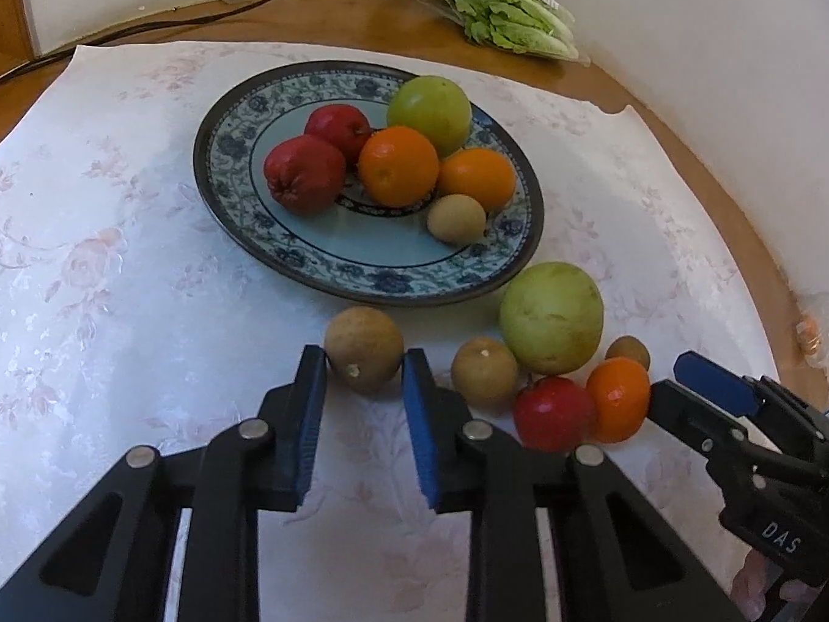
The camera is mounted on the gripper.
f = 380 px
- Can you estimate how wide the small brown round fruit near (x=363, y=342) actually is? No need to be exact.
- 0.03 m
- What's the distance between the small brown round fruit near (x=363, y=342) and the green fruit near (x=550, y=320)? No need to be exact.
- 0.06 m
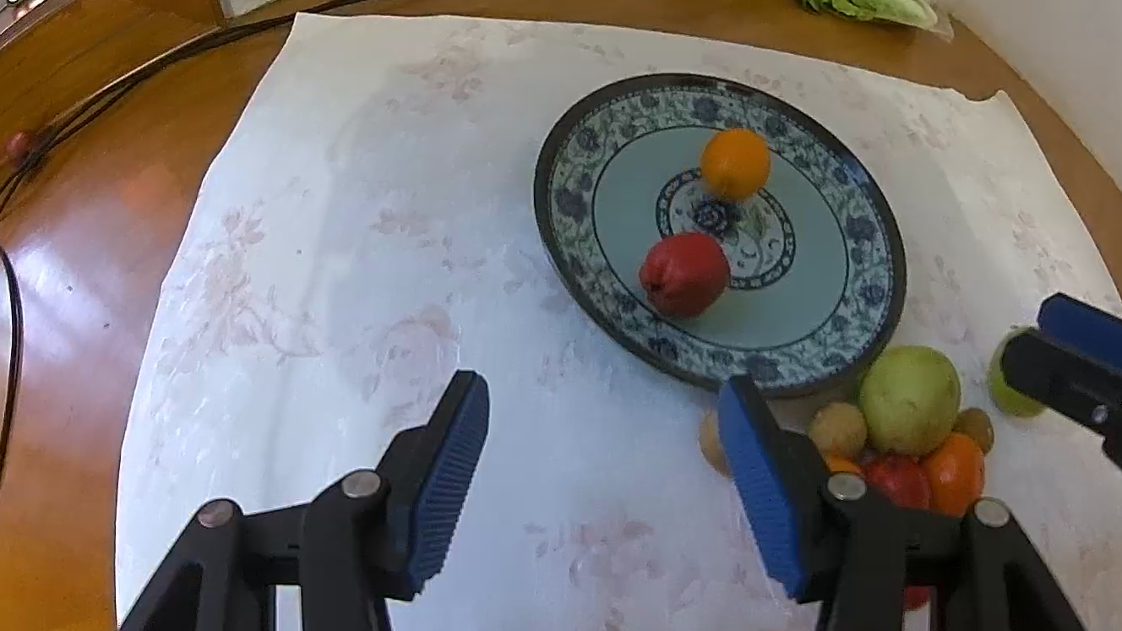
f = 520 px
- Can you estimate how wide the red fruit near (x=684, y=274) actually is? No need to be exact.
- 0.03 m
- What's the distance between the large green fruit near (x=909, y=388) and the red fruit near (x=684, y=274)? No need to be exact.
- 0.09 m
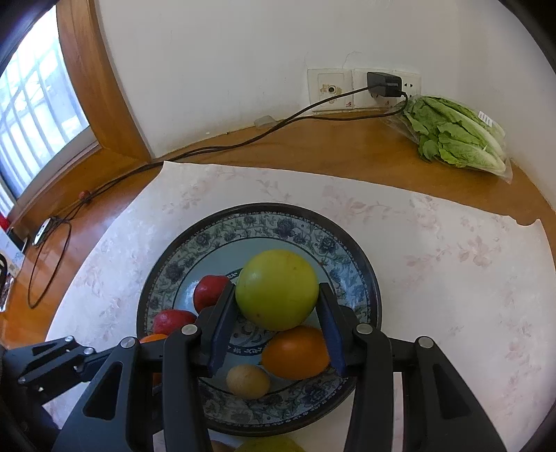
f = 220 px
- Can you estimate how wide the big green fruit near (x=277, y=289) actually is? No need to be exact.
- 0.04 m
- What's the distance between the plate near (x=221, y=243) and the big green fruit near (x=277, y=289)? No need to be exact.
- 0.10 m
